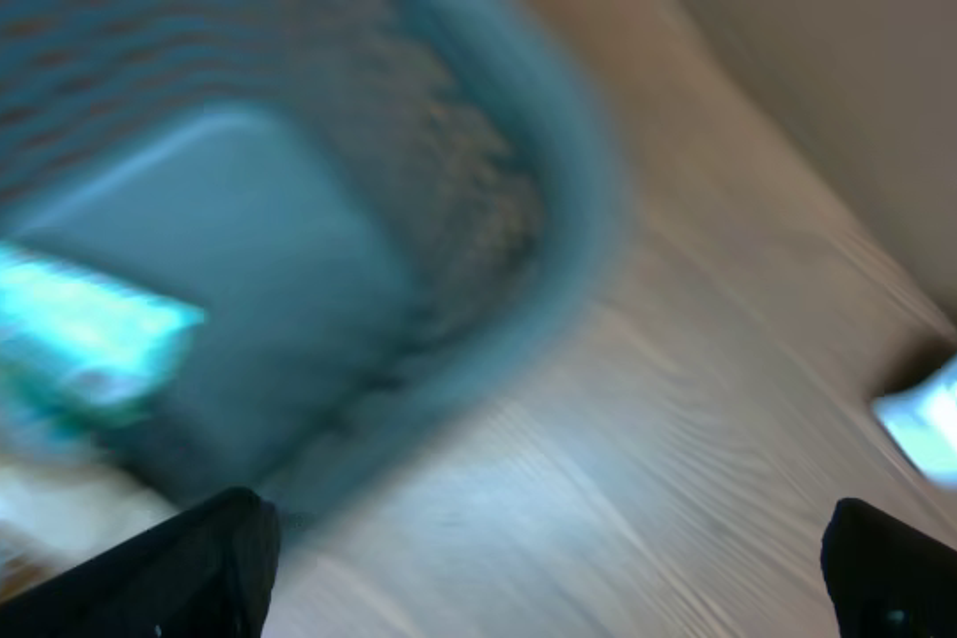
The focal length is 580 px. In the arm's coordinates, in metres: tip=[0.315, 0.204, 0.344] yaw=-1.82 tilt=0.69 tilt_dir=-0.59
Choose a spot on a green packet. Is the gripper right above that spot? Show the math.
Green packet: at (85, 335)
Going straight down, the gripper lands at: (415, 449)
Gap right in the image ≈ -0.200 m
Gap up in the image ≈ 0.067 m
Image right, in the arm's axes = (cos(yaw), sin(yaw)) = (cos(-1.82), sin(-1.82)) = (-0.247, -0.969)
Image up, in the arm's axes = (-sin(yaw), cos(yaw)) = (0.969, -0.247)
Move = gap right · image right + gap up · image up = -0.200 · (-0.247, -0.969) + 0.067 · (0.969, -0.247) = (0.114, 0.177) m
Target = tip + move = (0.315, 0.204) + (0.114, 0.177) = (0.429, 0.381) m
Distance to move = √(0.114² + 0.177²) = 0.211 m
Lined up (within 0.02 m)? 0.211 ≥ 0.02, so no
